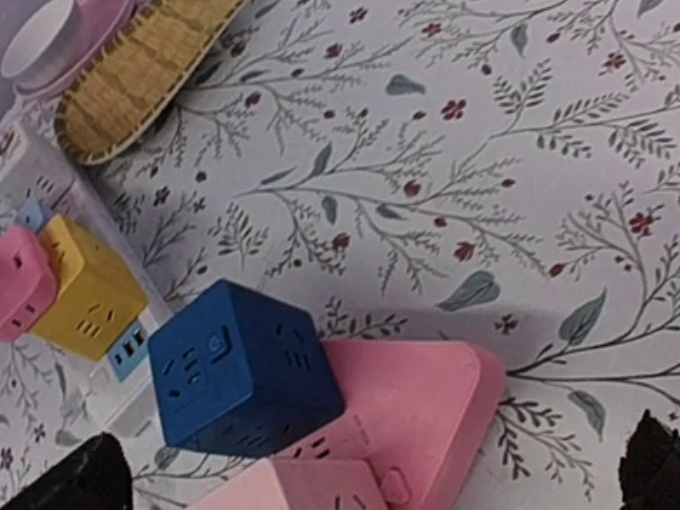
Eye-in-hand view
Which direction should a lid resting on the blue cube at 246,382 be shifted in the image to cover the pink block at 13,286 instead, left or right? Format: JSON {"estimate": "left"}
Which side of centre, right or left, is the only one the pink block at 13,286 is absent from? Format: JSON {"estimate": "right"}
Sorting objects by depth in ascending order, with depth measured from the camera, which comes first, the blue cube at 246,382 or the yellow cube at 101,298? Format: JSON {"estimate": "the blue cube"}
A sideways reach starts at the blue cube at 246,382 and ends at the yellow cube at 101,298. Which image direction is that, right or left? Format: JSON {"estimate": "left"}
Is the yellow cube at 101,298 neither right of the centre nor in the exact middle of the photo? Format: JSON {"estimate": "yes"}
